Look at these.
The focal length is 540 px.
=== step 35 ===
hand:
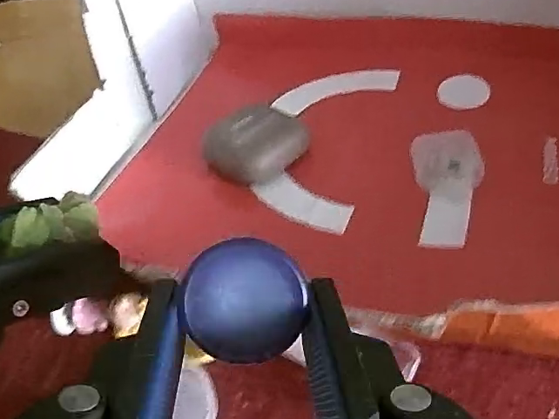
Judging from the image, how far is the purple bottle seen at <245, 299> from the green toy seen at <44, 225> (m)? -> I get 0.086 m.
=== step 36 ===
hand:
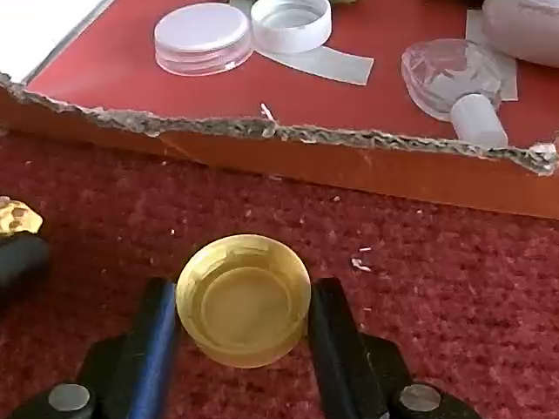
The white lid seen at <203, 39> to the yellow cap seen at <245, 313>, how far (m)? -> Straight line: 0.117 m.
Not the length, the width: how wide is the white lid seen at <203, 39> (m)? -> The white lid seen at <203, 39>: about 0.037 m.
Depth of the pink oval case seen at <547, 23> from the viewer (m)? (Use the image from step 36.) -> Depth: 0.165 m.
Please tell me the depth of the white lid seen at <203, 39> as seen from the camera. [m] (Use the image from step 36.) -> It's roughly 0.202 m from the lens.
